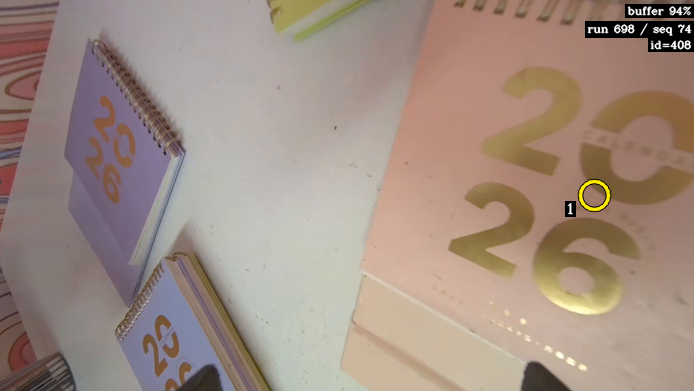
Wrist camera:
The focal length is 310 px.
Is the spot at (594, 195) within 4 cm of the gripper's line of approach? no
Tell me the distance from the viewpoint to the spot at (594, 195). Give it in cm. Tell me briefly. The depth is 13.2 cm.
